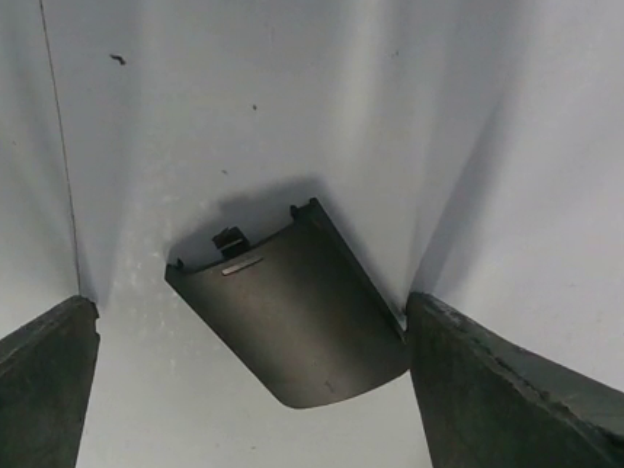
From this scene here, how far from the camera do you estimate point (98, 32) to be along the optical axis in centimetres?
10.7

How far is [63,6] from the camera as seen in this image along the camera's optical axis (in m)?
0.104

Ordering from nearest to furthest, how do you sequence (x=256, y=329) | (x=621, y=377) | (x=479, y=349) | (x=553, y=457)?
(x=553, y=457) → (x=479, y=349) → (x=256, y=329) → (x=621, y=377)

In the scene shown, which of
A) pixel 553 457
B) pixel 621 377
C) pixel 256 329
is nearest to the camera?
pixel 553 457

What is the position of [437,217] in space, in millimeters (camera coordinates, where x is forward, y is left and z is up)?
(136, -26, 4)

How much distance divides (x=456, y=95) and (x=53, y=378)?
0.298 feet

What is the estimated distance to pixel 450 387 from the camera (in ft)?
0.387

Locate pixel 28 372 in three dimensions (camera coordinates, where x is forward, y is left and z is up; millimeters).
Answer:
(98, 46, -23)

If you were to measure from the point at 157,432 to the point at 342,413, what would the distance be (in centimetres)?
5.5

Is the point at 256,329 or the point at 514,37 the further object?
the point at 256,329

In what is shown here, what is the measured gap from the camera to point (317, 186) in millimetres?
130

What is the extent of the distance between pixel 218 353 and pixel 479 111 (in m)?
0.087

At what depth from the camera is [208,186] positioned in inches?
5.06

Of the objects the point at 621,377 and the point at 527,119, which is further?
the point at 621,377

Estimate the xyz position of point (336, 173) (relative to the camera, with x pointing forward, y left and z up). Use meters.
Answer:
(0.128, -0.005, 0.012)

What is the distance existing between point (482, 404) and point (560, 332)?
6.9cm

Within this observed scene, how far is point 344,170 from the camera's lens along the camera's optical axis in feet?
0.420

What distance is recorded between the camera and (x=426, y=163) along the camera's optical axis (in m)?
0.128

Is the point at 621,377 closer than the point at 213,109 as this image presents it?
No

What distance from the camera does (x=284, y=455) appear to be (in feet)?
0.629

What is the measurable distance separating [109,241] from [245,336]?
0.039 metres

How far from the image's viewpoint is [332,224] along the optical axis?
138mm

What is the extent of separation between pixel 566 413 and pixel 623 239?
0.075m
